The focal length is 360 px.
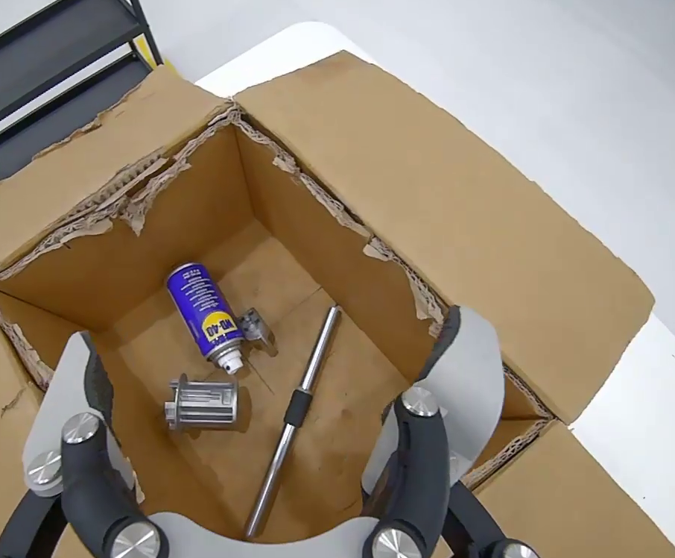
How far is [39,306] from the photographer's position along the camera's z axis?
0.28 meters

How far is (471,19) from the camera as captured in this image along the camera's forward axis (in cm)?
153.6

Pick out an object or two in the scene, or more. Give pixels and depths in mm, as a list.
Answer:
- toothed metal hub (204, 405): 299 mm
- open cardboard box (471, 171): 264 mm
- long metal rod (299, 402): 329 mm
- small metal bracket (256, 330): 351 mm
- blue spray can (206, 321): 330 mm

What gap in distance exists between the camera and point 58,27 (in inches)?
41.39

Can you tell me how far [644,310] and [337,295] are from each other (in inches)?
9.26

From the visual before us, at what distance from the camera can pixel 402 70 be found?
4.682ft

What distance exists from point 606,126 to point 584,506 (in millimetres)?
1548

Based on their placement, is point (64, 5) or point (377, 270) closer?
point (377, 270)

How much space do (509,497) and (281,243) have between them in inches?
12.07

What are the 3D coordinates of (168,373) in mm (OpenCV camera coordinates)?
(-183, 101, 355)

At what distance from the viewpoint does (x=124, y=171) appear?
26.3 centimetres

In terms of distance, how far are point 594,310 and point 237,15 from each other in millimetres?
1837

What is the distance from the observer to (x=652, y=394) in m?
0.37

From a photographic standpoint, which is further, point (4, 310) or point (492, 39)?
point (492, 39)

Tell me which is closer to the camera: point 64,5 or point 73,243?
point 73,243

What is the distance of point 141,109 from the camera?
29.3 cm

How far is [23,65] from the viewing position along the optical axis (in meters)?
0.99

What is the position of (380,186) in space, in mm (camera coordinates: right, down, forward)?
(27, -63, 257)
